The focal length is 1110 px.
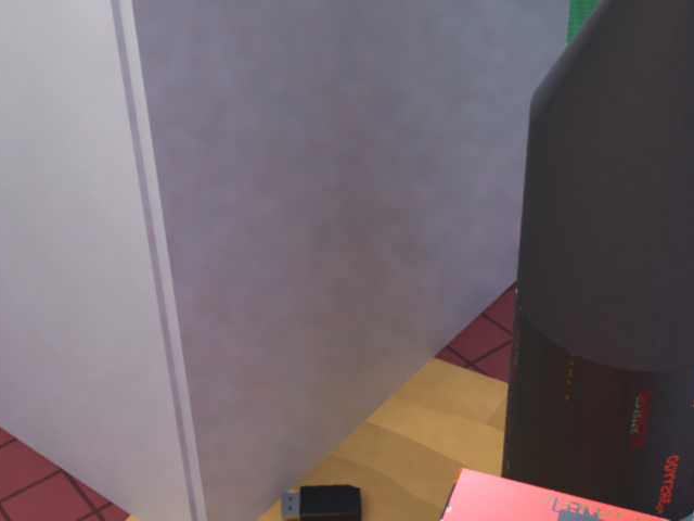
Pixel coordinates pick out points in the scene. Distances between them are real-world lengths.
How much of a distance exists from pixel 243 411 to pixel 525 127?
0.241 meters

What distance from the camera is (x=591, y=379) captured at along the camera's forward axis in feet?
1.297

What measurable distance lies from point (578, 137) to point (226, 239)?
15.3 centimetres

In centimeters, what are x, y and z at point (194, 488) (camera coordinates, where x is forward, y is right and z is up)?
(49.4, -6.8, -10.1)

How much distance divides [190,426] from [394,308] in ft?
0.479

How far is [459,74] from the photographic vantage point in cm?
54.5

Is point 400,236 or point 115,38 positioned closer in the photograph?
point 115,38

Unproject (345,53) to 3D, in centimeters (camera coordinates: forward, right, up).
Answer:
(46.3, -0.1, 8.6)

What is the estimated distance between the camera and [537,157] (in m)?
0.375

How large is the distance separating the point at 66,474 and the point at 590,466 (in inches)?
10.98

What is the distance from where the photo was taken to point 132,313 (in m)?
0.447

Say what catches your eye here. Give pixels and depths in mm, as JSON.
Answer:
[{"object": "plug", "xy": [323, 504], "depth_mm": 533}]

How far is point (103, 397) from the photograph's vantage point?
0.500 metres

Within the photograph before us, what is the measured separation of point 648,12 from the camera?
1.111 feet

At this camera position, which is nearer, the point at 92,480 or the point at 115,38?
the point at 115,38

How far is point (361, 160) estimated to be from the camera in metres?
0.501

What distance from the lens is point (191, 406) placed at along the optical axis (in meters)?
0.462
